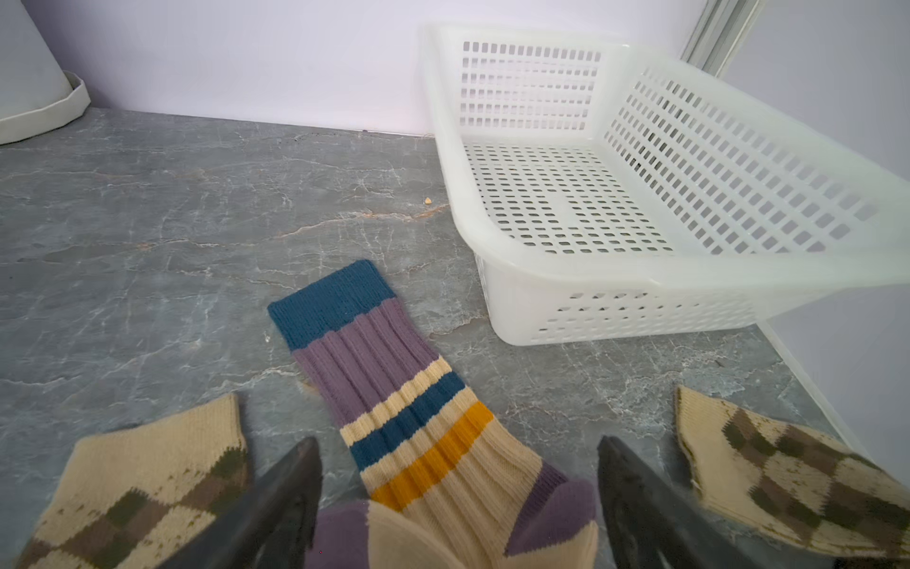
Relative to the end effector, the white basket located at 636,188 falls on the right.
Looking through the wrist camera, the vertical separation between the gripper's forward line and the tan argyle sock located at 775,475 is 0.072 m down.
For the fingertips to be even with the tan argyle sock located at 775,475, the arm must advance 0.043 m.
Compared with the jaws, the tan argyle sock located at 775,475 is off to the right.
